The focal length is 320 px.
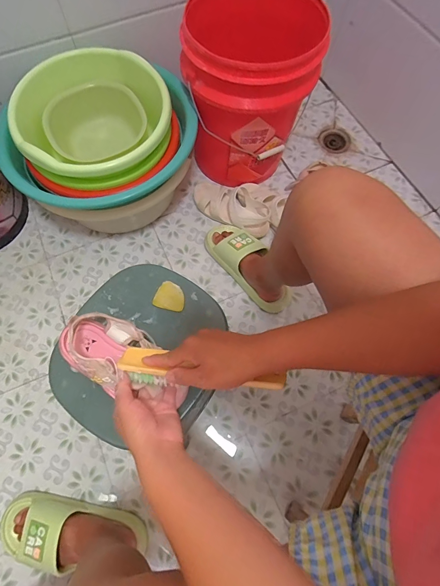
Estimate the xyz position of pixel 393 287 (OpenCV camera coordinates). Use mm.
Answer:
(185, -7, 362)

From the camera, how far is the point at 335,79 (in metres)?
1.13

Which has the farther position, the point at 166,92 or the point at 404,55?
the point at 404,55

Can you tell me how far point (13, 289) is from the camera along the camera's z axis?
0.82 metres

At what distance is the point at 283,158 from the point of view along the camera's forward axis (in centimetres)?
104.7

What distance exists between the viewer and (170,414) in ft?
1.30

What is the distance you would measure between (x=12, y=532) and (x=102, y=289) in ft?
1.71

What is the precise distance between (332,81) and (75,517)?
1454 mm

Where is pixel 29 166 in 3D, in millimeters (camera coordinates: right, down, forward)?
(-434, -289, 696)

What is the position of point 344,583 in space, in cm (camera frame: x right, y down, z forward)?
(11.2, 26.4, 31.4)

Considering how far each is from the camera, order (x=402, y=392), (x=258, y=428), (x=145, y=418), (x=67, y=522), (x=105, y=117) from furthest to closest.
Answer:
(x=105, y=117) → (x=258, y=428) → (x=67, y=522) → (x=402, y=392) → (x=145, y=418)

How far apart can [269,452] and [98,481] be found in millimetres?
372

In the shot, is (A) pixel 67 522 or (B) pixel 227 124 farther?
(B) pixel 227 124

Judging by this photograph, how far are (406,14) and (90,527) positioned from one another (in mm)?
1341

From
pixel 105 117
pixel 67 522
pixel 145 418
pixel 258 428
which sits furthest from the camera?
pixel 105 117

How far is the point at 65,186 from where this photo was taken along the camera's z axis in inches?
27.80

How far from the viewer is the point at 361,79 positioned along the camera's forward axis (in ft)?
3.54

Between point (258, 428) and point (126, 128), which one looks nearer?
point (258, 428)

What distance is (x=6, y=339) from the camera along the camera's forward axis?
777mm

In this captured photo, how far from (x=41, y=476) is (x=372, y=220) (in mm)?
790

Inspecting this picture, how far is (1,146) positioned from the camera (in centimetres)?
69.3

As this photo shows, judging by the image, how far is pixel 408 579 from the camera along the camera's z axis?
256 mm

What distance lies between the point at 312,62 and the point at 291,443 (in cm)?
79.8
